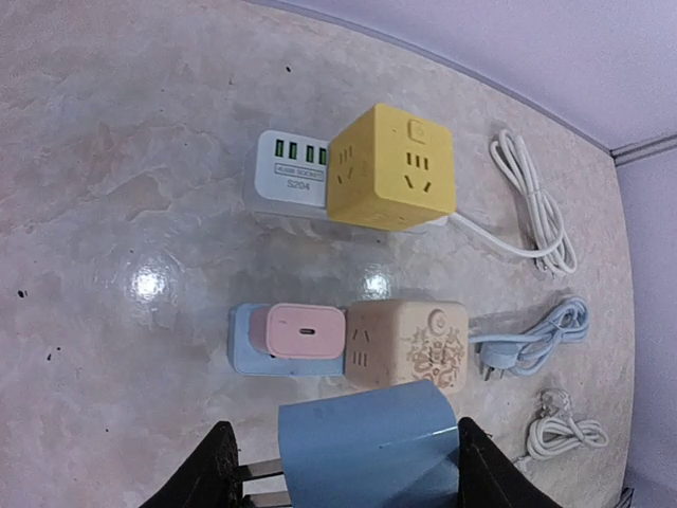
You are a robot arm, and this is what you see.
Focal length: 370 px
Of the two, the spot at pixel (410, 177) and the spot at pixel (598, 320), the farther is the spot at pixel (598, 320).
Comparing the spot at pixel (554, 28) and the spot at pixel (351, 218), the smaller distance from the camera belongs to the spot at pixel (351, 218).
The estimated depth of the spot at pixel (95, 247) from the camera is 201 millimeters.
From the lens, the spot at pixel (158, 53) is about 233 millimeters away.
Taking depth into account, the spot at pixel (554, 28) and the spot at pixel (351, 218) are 347 millimeters apart.
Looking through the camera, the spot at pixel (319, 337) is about 188 millimeters away.
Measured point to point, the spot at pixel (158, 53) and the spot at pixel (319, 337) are 238 millimeters apart.
